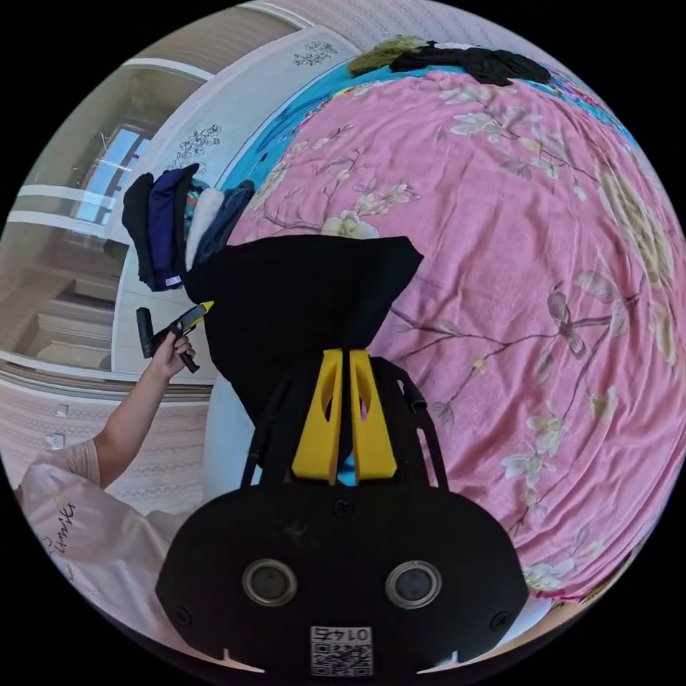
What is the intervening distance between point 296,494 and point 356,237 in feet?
0.724

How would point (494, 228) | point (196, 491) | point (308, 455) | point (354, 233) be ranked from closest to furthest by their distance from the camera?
point (308, 455), point (494, 228), point (354, 233), point (196, 491)

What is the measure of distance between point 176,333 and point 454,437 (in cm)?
45.9

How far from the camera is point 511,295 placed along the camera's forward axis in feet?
0.399

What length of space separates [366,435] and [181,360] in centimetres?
42.6

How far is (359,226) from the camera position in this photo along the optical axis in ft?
0.639

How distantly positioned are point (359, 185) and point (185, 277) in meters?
0.466

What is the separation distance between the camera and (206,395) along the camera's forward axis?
1.217 metres

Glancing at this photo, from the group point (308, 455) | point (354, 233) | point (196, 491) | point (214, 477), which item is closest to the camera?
point (308, 455)

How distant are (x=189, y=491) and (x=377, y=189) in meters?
1.264

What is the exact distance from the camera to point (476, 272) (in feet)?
0.451

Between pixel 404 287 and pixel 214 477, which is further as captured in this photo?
pixel 214 477

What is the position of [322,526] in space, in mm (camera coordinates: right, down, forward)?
(-6, 46, 39)

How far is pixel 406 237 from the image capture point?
0.533 feet

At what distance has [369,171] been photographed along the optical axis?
198mm

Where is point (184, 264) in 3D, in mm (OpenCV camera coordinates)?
(-414, -221, 391)

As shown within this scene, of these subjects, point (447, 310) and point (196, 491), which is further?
point (196, 491)

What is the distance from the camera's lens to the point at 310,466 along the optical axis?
0.059m

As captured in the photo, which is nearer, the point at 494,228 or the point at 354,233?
the point at 494,228

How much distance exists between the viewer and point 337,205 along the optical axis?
0.216 m

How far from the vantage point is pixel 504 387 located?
12.0cm

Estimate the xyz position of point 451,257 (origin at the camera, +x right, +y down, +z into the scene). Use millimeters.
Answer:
(93, -79, 148)

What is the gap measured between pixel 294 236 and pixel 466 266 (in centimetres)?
22.1
